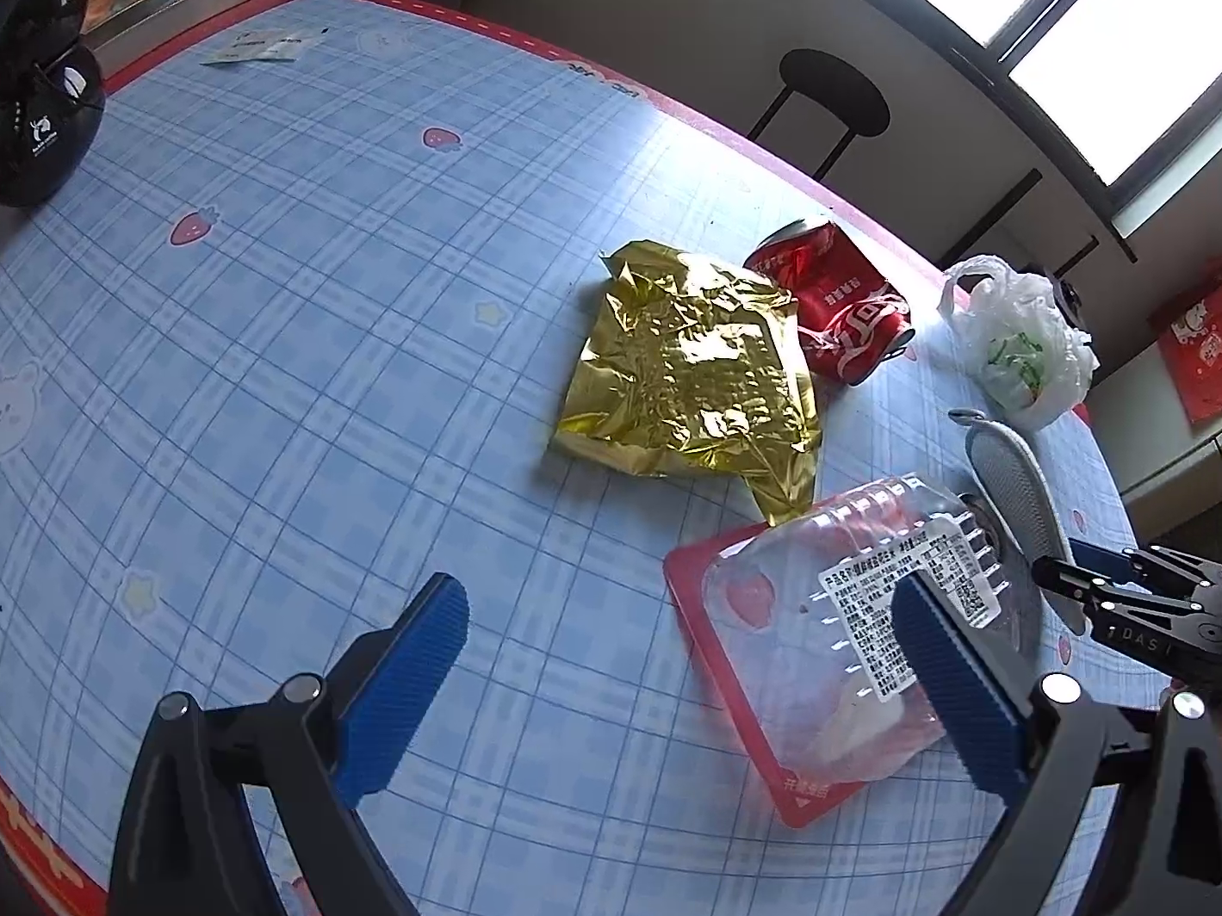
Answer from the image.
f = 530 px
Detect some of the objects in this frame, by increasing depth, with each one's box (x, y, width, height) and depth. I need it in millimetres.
gold foil wrapper: [555, 241, 266, 284], 222 mm
red soda can: [745, 220, 170, 165], 285 mm
white plastic bag: [940, 256, 157, 174], 393 mm
black stool: [747, 49, 143, 132], 842 mm

